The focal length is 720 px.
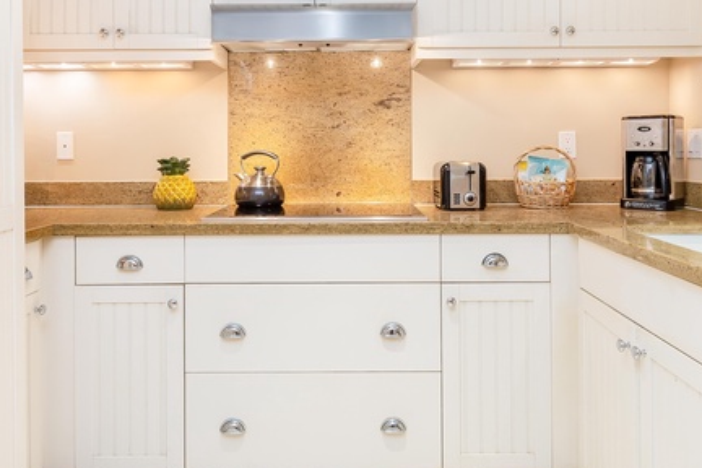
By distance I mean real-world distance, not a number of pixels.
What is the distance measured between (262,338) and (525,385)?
889 millimetres

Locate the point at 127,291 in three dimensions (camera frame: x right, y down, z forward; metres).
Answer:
(-0.74, 0.18, 2.42)

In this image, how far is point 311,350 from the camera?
96.8 inches

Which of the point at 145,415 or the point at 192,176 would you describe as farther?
the point at 192,176

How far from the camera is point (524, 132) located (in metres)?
3.01

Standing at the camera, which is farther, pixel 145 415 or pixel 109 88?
pixel 109 88

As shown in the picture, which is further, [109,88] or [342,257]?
[109,88]

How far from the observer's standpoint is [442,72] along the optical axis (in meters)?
2.98

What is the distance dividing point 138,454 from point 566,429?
4.65 feet

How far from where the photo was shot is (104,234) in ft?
7.86

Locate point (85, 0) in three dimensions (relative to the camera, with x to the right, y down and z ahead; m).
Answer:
(-0.99, -0.87, 2.57)

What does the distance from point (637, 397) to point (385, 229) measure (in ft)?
2.97

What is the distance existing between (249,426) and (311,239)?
654 mm

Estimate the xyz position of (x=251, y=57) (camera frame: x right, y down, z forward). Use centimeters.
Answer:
(-42, -75, 296)

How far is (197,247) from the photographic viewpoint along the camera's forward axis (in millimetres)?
2410

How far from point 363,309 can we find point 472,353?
1.28ft

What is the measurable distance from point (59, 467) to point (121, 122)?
1324 mm

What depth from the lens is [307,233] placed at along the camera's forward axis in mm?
2398

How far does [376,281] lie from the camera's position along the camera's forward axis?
2.43m

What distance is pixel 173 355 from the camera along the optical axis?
8.02 feet

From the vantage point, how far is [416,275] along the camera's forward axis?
2.43m
